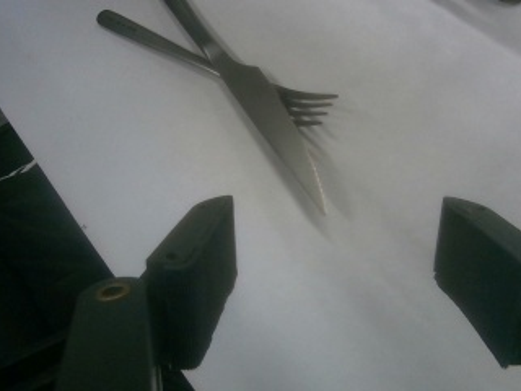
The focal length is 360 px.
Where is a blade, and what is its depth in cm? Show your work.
Position in the image: (254, 93)
Edge pixels: (266, 138), (291, 120)
Apparent span = √((291 − 266)² + (138 − 120)²) = 31 px
True span ≈ 1.6 cm
Distance from the camera = focal length × true span ÷ apparent span = 360 × 1.6 ÷ 31 = 18.6 cm
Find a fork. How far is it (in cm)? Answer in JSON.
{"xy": [300, 101], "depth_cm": 20.3}
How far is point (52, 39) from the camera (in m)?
0.245
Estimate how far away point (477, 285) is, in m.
0.080
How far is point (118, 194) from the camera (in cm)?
20.3
